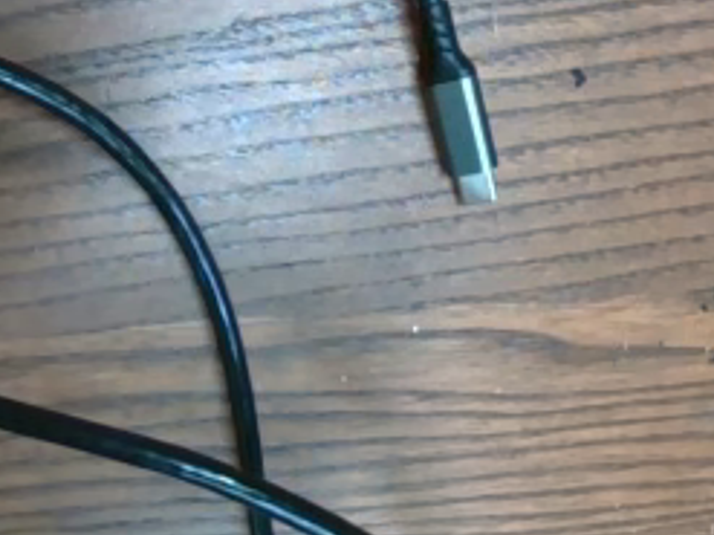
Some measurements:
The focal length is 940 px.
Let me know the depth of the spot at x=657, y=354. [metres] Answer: It's roughly 0.230 metres from the lens.
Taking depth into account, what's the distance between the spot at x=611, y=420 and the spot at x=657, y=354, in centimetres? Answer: I'd say 2.0 centimetres.
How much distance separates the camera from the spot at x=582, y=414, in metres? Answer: I'd say 0.227 metres.
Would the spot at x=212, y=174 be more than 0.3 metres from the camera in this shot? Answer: Nope.
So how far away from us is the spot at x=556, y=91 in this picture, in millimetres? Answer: About 212 millimetres.
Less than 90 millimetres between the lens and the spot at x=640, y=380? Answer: Nope.
